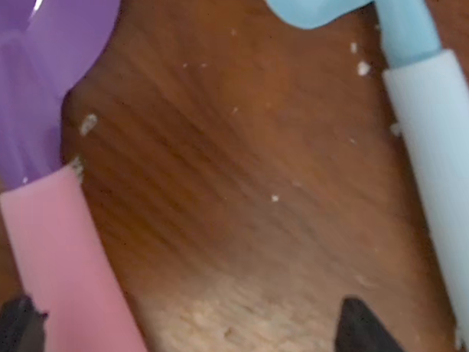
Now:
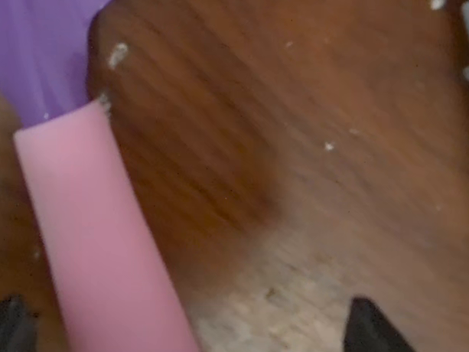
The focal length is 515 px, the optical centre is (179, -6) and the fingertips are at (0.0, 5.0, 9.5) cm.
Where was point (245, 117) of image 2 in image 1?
[200, 174]
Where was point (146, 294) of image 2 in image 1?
[115, 333]
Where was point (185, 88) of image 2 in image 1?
[147, 151]
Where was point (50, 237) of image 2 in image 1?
[30, 284]
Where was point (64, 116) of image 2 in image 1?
[42, 179]
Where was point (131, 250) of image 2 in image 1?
[101, 294]
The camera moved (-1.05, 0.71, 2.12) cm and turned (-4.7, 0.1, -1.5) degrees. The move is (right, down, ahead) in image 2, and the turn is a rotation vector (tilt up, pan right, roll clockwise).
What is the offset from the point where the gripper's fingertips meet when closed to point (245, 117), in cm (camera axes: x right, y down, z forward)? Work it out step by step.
Match in image 1: (200, 174)
Lens distortion: small
Corrected for the turn = (200, 174) rotated by (4.7, -0.1, 1.5) degrees = (195, 128)
Parallax in x = 195 - 245 = -50 px
Pixels from centre = 195 - 179 = 16 px
Depth = (focal length × move right - pixels from centre × move ahead) / parallax = (515 × (-1.05) - 16 × 2.12) / (-50) = (-540.75 - 33.92) / (-50) = -574.67 / (-50) = 11.5 cm
Right of the camera = (x - centre x) × depth / focal length = (245 - 179) × 11.5 / 515 = 1.5 cm
Down from the camera = (y - centre y) × depth / focal length = (117 - (-6)) × 11.5 / 515 = 2.7 cm
From the fingertips = (right, down, depth) - fingertips = (1.5, 2.7, 11.5) - (0.0, 5.0, 9.5) = (1.5, -2.3, 2.0) cm
Would closing now pinch that exact spot? no
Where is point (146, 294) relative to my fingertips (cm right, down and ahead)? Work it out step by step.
Match in image 1: (115, 333)
Lens distortion: small
Corrected for the turn = (115, 333) rotated by (4.7, -0.1, 1.5) degrees = (109, 274)
Parallax in x = 109 - 146 = -37 px
Pixels from centre = 109 - 179 = -70 px
Depth = (focal length × move right - pixels from centre × move ahead) / parallax = (515 × (-1.05) - (-70) × 2.12) / (-37) = (-540.75 - (-148.4)) / (-37) = -392.35 / (-37) = 10.6 cm
Right of the camera ≈ -0.7 cm
Down from the camera ≈ 5.8 cm
From the fingertips = (right, down, depth) - fingertips = (-0.7, 5.8, 10.6) - (0.0, 5.0, 9.5) = (-0.7, 0.8, 1.1) cm
Would closing now pinch that exact spot? maybe
